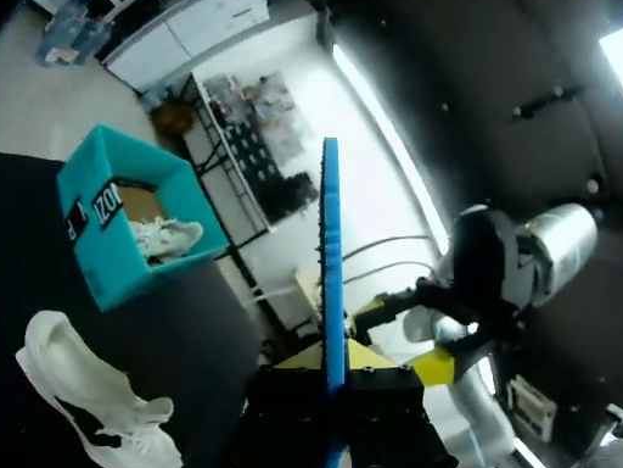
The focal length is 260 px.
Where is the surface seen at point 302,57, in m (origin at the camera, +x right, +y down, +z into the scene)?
(-0.204, -2.573, 3.128)

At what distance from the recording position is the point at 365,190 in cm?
316.8

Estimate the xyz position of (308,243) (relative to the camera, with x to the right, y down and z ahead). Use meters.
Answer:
(-0.038, 0.112, 3.154)

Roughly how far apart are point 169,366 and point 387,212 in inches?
121.81

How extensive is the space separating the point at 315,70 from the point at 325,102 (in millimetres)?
595

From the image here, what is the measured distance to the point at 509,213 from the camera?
227.5cm

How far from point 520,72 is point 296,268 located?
3.258 meters

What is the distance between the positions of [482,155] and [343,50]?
2120 millimetres

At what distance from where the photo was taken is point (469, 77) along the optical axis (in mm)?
1963

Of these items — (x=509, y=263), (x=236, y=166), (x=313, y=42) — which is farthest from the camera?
(x=313, y=42)

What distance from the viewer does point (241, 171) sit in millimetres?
2742

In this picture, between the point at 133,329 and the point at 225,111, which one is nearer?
the point at 133,329

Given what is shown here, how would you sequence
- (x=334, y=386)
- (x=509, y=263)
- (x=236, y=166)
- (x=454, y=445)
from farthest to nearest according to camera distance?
(x=236, y=166) → (x=454, y=445) → (x=509, y=263) → (x=334, y=386)

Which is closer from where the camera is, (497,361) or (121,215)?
(121,215)

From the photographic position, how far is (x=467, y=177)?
110.63 inches

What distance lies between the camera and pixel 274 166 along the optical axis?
2752 millimetres

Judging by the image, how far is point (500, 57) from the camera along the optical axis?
1.423 m

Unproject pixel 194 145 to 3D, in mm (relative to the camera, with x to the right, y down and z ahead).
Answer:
(-1646, -1221, 3158)

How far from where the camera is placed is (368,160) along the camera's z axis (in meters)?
3.169

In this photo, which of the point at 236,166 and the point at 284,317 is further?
the point at 284,317

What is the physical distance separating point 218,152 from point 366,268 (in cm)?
246.6

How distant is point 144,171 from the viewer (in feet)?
1.813

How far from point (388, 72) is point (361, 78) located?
506 millimetres
